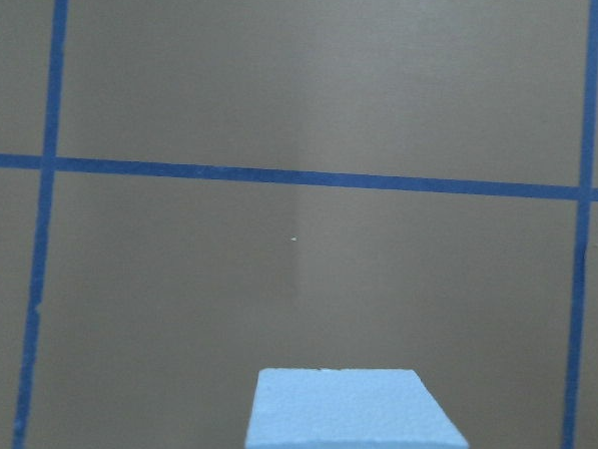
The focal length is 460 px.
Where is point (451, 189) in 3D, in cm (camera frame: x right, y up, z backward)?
(11.2, 2.5, -33.9)

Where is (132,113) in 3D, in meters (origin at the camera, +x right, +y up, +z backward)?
(-0.119, 0.079, -0.333)

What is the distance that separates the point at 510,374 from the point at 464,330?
1.86 inches

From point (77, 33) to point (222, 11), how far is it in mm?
105

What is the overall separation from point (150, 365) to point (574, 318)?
0.311 meters

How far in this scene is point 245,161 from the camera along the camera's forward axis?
335 mm

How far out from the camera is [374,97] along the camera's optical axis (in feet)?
1.112

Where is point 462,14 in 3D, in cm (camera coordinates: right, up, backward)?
(12.2, 15.7, -34.2)

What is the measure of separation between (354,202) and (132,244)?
16.1cm

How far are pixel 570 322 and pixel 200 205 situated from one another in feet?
0.935

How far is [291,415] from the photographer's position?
0.437ft

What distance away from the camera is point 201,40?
33.6 cm

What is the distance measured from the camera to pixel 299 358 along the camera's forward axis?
332mm

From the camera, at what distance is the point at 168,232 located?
332 millimetres

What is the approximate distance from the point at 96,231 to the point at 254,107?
0.469 feet

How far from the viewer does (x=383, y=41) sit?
0.340 meters

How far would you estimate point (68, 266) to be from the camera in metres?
0.329

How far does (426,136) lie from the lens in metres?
0.339
